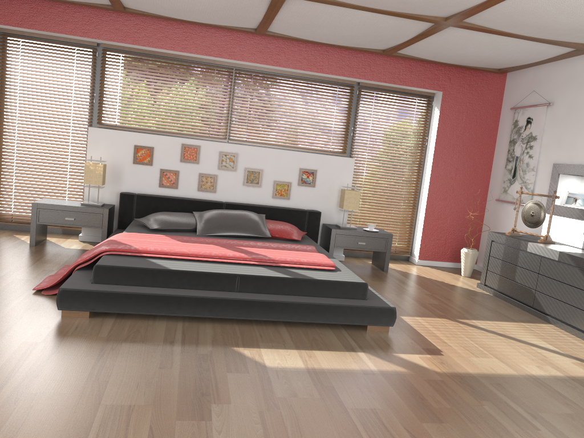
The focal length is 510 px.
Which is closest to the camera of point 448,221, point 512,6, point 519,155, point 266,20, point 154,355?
point 154,355

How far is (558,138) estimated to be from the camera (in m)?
5.15

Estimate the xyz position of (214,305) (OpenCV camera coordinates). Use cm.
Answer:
(-49, 55, 323)

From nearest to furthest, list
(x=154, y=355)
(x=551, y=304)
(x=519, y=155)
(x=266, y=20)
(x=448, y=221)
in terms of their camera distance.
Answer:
(x=154, y=355) < (x=551, y=304) < (x=266, y=20) < (x=519, y=155) < (x=448, y=221)

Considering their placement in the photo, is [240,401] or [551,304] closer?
[240,401]

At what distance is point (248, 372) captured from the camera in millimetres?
2616

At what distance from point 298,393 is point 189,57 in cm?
424

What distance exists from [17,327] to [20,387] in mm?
767

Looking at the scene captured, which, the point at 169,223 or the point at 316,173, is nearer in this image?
the point at 169,223

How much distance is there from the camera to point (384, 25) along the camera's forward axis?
14.4 feet

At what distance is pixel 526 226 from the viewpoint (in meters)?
5.51

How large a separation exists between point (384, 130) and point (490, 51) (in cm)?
163

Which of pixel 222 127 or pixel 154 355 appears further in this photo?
pixel 222 127

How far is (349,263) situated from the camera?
5810mm

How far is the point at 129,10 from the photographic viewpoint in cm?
497

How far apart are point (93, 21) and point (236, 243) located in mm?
2867

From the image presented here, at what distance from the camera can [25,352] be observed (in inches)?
100

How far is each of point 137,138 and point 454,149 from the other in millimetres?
3692

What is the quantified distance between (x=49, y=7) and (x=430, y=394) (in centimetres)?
505

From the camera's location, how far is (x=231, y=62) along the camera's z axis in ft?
18.5

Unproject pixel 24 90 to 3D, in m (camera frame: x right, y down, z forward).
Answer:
(-2.82, -1.35, 5.32)

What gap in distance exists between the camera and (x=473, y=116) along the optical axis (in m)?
6.11

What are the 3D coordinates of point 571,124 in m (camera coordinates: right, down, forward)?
(2.76, -0.94, 4.99)
